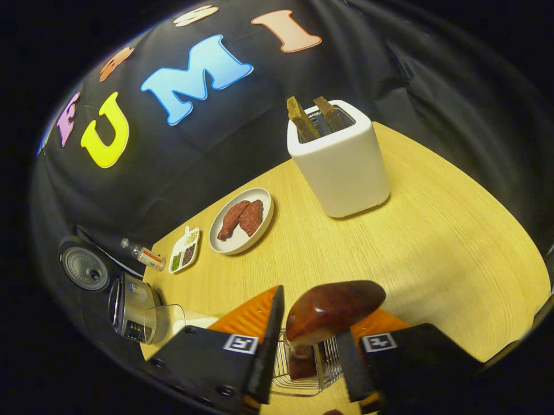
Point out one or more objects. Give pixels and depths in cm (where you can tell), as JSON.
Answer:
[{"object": "dark wooden spoon", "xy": [332, 308], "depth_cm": 5.6}, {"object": "cooker", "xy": [133, 308]}, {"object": "small bottle", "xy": [142, 253]}, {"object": "white toaster", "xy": [341, 164], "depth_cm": 21.9}, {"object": "wire chopstick holder", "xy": [303, 374]}]

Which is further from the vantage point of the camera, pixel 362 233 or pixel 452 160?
pixel 452 160

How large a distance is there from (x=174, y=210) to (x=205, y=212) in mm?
222

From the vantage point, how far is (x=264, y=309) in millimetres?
98

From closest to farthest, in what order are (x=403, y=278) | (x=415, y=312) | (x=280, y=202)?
1. (x=415, y=312)
2. (x=403, y=278)
3. (x=280, y=202)

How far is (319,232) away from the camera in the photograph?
31.3 centimetres

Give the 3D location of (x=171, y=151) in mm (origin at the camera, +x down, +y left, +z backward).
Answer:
(-239, 410, -596)

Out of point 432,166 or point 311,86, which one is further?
point 311,86

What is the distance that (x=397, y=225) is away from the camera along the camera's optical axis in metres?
0.23

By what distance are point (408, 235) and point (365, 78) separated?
2.246 feet

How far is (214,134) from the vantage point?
0.59 meters

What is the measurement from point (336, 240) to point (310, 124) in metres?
0.21

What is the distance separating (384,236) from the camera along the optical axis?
235mm

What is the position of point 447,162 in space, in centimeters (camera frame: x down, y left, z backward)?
(-10.3, -31.9, -23.1)

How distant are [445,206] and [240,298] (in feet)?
1.30

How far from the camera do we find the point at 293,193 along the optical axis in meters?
0.43

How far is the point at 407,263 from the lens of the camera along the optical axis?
187 millimetres

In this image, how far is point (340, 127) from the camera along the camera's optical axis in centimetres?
21.2
